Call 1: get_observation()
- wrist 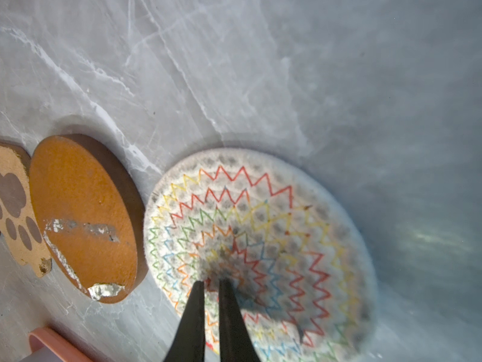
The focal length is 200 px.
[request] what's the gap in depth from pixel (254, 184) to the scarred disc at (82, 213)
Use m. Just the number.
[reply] 0.036
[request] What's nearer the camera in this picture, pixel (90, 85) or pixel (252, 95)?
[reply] pixel (252, 95)
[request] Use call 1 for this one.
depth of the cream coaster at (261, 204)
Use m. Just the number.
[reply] 0.079
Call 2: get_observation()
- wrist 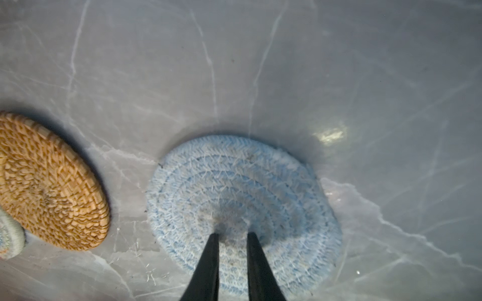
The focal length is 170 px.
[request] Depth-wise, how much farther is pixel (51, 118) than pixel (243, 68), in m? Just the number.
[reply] 0.031
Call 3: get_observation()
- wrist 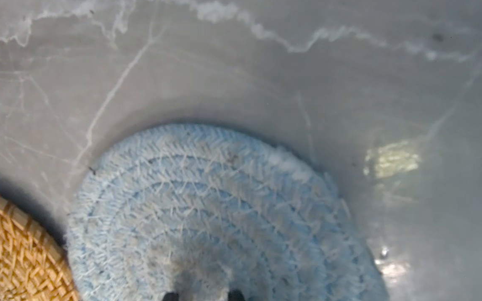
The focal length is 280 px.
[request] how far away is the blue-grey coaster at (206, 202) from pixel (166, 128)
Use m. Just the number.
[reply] 0.026
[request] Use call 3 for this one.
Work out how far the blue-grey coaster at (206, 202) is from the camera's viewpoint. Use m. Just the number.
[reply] 0.093
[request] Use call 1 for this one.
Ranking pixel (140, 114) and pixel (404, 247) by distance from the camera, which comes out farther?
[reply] pixel (140, 114)
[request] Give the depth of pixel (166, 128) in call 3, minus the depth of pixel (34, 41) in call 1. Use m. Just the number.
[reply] -0.020
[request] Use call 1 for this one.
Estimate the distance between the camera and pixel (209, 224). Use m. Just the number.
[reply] 0.090
